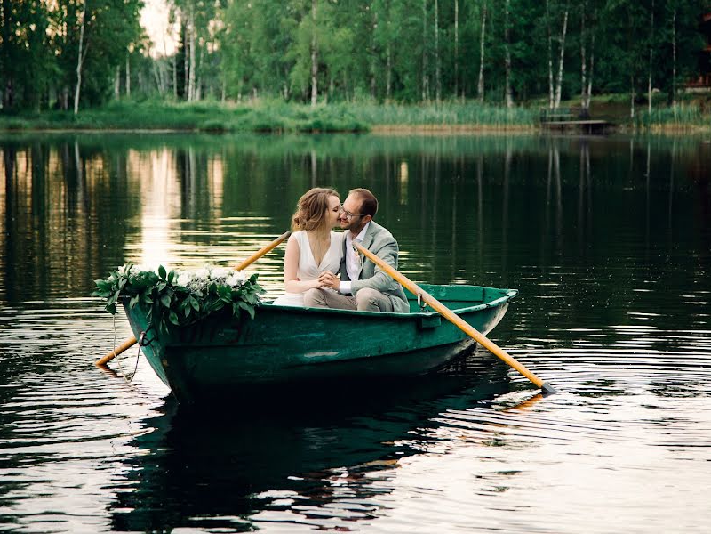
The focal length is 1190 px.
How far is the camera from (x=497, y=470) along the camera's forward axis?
303 inches

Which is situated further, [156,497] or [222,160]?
[222,160]

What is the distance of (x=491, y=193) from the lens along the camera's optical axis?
96.6ft

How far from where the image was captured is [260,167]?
129 ft

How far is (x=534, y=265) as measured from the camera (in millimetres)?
17145

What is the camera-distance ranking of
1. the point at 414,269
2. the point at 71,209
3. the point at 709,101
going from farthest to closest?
1. the point at 709,101
2. the point at 71,209
3. the point at 414,269

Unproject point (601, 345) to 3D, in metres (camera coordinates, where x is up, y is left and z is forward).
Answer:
(-0.76, -2.38, 11.52)

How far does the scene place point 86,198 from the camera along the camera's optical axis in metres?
28.4

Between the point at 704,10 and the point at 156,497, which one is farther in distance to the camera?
the point at 704,10

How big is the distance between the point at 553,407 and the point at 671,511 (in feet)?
8.01

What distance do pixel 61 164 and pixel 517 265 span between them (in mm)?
27711

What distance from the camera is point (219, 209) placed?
26.0 m

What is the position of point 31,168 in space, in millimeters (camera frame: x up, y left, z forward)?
(3222, 10628, 38953)

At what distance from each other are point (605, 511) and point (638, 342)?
4996 mm

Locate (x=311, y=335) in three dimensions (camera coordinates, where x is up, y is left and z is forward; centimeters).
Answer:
(-53, 34, 919)

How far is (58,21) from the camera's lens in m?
78.7

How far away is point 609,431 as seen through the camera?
28.2ft

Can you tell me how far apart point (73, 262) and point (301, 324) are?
9.07 m

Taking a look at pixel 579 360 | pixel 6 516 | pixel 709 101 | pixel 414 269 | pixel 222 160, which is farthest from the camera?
pixel 709 101

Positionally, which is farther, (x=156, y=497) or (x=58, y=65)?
(x=58, y=65)

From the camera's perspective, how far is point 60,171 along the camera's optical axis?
37.8 m

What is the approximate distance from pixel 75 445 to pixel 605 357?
5134mm

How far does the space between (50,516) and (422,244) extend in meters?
13.2
